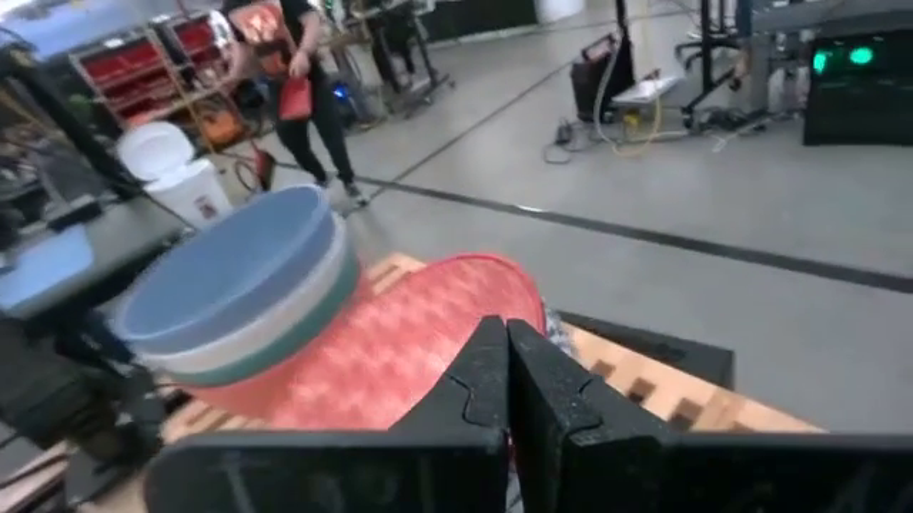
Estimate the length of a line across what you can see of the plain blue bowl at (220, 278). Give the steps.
Actual size ≈ 13.8 cm
Edges: (122, 338), (331, 213)
Apparent size = √((331 − 122)² + (338 − 213)²) = 244 px
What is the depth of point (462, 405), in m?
0.065
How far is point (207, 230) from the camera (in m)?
0.348
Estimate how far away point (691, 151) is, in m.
2.306
